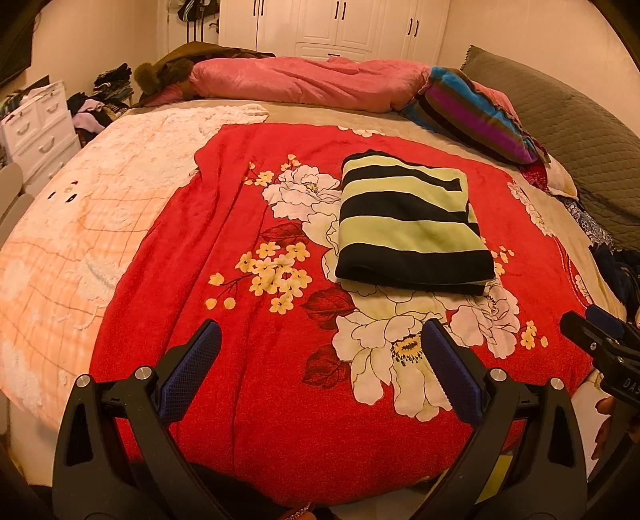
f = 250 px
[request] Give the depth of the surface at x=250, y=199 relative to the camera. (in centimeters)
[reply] 36.2 cm.
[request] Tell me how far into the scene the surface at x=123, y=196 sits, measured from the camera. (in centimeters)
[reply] 34.5 cm.
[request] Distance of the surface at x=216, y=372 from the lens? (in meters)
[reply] 0.192 m.
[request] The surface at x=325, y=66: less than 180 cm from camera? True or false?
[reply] True.
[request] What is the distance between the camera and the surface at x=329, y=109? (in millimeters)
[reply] 752 mm.
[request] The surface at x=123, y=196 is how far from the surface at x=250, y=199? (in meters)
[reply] 0.263 m.
